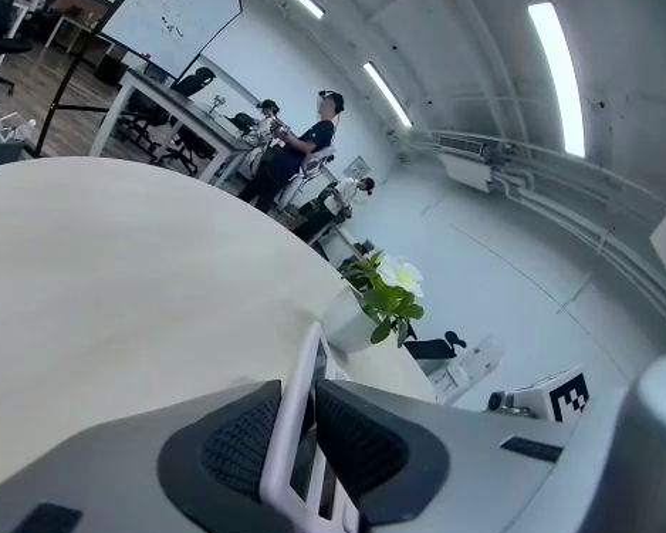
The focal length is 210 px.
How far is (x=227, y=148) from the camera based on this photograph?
1032 millimetres

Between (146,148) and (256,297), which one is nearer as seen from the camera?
(256,297)

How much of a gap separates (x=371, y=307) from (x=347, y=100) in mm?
5390

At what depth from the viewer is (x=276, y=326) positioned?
8.86 inches

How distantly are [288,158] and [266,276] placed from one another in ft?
6.627

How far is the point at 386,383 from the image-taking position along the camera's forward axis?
1.143 feet

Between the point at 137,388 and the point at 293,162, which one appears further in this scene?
the point at 293,162

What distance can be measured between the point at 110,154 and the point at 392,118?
5.028 m

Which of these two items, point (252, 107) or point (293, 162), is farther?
point (252, 107)

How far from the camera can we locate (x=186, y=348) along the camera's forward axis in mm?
118

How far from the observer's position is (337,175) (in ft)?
16.636

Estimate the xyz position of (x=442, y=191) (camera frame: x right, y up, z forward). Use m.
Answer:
(2.194, 1.492, 4.072)

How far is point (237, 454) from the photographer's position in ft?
0.211

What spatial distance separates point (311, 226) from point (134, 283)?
3590mm

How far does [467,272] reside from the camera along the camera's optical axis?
2.936 metres

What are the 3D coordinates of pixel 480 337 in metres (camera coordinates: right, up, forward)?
(1.830, -0.833, 2.365)

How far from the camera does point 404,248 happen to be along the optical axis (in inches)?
154.11

